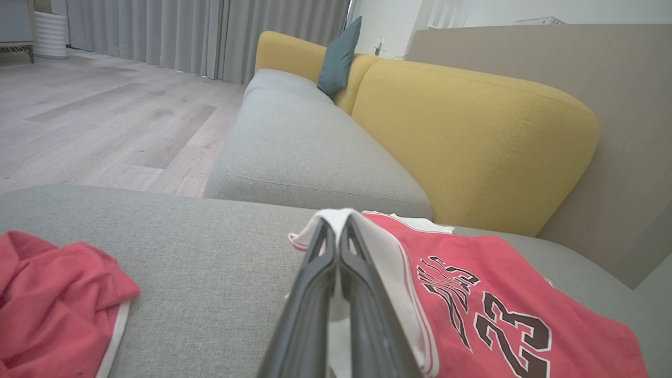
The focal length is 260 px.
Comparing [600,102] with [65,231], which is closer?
[65,231]

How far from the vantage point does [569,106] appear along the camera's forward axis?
0.547 metres

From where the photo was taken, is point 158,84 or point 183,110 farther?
point 158,84

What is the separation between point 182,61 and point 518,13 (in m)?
3.315

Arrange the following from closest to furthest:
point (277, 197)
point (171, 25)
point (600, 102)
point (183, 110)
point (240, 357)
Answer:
point (240, 357), point (277, 197), point (600, 102), point (183, 110), point (171, 25)

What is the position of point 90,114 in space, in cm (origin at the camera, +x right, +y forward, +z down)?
(-133.9, 132.9, -46.8)

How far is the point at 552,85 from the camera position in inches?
30.21

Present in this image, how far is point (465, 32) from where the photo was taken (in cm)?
116.1

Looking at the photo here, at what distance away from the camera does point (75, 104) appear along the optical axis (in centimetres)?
139.5

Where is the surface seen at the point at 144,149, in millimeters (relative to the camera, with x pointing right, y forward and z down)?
(-894, 1171, -240)

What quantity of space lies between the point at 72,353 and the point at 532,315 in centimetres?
40.1

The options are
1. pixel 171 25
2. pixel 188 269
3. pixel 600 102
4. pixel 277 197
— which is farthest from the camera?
pixel 171 25

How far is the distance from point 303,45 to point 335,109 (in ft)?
4.811

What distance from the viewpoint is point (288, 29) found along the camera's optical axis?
3061 millimetres

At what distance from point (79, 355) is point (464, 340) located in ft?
0.921

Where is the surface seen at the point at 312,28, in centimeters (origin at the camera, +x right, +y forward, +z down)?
(-29.2, 310.8, -212.6)

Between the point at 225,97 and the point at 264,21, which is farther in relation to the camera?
the point at 264,21

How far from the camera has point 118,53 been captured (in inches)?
109.63

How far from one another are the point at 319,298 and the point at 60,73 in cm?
292.1

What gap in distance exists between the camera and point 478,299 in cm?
28.5

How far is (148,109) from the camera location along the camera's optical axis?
5.313ft

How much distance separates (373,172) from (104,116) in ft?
5.236

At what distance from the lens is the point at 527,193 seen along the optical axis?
618 millimetres
